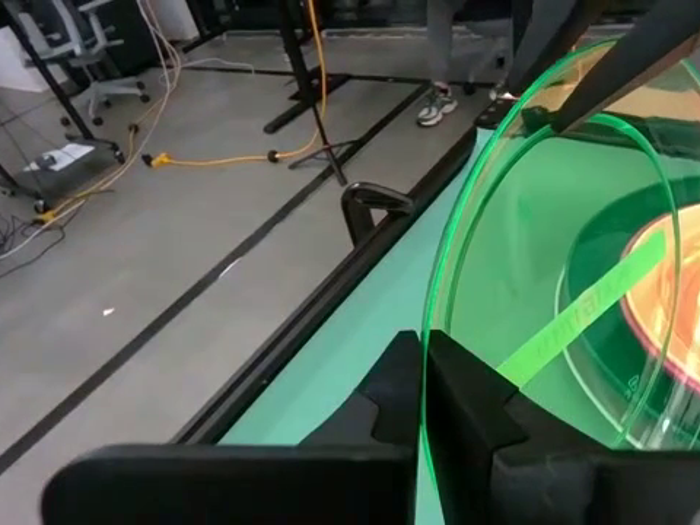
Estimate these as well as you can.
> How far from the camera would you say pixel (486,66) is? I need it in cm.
Around 270.9cm.
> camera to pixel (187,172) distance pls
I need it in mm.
Roughly 2653mm from the viewpoint.
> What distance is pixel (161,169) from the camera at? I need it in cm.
I'd say 276.6cm.
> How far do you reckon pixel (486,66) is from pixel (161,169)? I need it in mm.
~1973mm
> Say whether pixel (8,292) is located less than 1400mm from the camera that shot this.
no
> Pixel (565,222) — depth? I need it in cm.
14.5cm, roughly.
